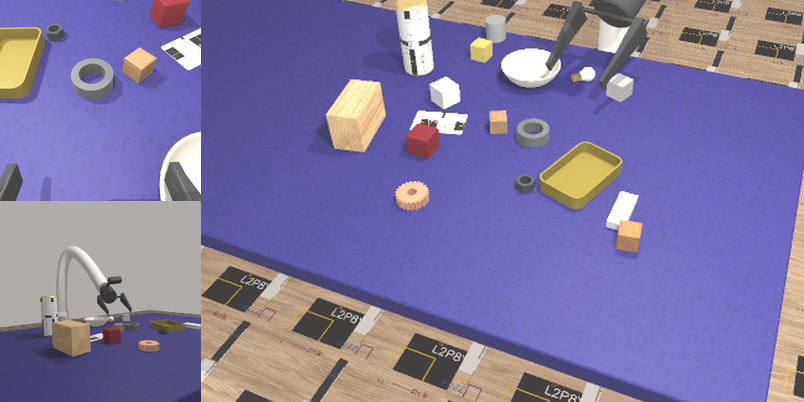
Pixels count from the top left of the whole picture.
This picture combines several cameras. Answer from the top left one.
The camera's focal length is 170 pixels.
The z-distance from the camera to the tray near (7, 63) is 10 inches.
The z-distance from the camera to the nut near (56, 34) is 10 inches.
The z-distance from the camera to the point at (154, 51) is 10 inches.
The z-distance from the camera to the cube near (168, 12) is 10 inches.
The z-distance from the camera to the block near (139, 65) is 8 inches.
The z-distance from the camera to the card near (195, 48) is 10 inches.
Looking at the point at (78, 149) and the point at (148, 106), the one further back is the point at (148, 106).
